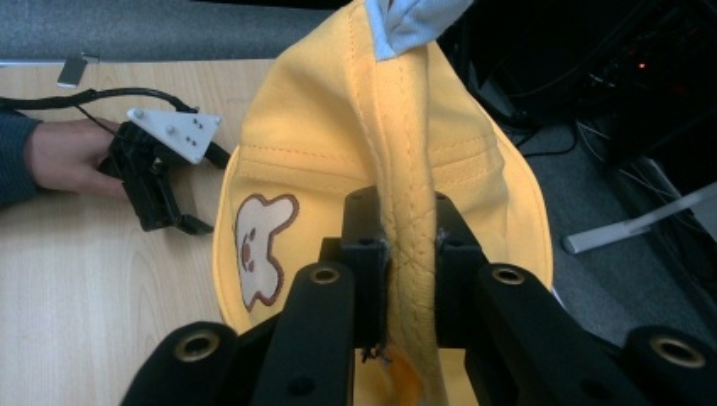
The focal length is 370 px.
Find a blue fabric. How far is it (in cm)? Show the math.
Position in the image: (19, 190)
Endpoints: (19, 115), (19, 200)
Apparent span = 200 − 115 = 85 px
Actual span ≈ 8.0 cm
Depth = focal length × actual span ÷ apparent span = 370 × 8.0 ÷ 85 = 34.8 cm
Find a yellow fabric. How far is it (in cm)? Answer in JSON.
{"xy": [364, 97], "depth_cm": 8.8}
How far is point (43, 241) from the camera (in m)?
0.367
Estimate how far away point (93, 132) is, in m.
0.350
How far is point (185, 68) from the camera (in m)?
0.523
